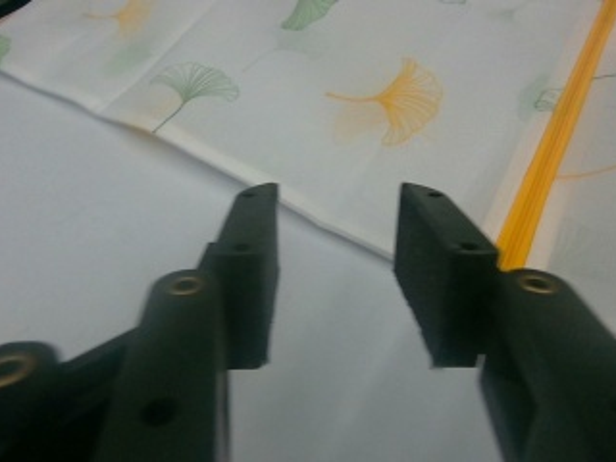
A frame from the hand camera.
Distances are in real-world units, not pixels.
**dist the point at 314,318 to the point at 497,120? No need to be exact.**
15 centimetres

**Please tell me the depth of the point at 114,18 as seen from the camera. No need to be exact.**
31 centimetres

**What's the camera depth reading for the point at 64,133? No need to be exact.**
25 centimetres

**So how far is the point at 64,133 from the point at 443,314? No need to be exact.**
25 centimetres

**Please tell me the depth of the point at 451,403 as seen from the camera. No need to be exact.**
14 centimetres

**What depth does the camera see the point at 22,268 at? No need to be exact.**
19 centimetres

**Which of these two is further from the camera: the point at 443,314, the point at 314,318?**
The point at 314,318

